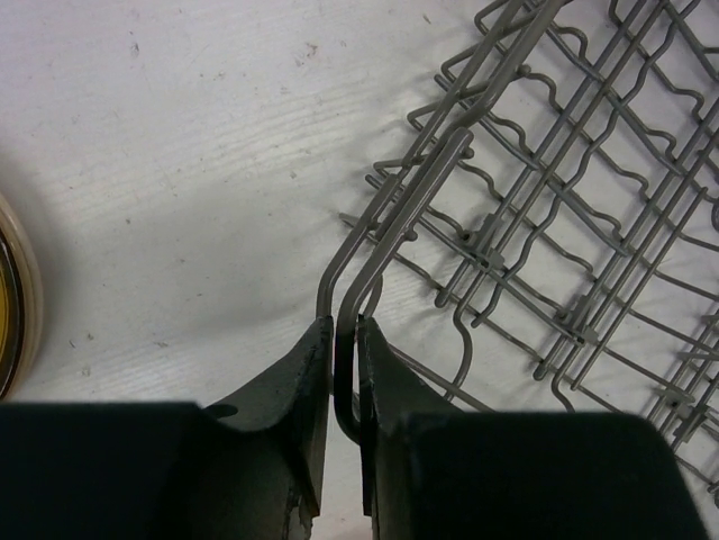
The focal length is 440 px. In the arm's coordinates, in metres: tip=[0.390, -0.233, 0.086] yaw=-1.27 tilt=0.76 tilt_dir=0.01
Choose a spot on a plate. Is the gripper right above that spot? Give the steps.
Plate: at (9, 305)
Where the gripper would land: (310, 307)
Error right in the picture: about -0.117 m
Error up in the picture: about 0.010 m
Picture right, in the arm's axes = (cos(yaw), sin(yaw)) = (cos(-1.27), sin(-1.27)) = (0.296, -0.955)
Picture up, in the arm's axes = (-sin(yaw), cos(yaw)) = (0.955, 0.296)
Move = error right * picture right + error up * picture up = -0.117 * (0.296, -0.955) + 0.010 * (0.955, 0.296) = (-0.025, 0.115) m
Target = tip + move = (0.390, -0.233) + (-0.025, 0.115) = (0.365, -0.118) m
Length of the move = sqrt((-0.025)^2 + 0.115^2) = 0.118 m
Lined up (within 0.02 m)? 0.118 >= 0.02, so no
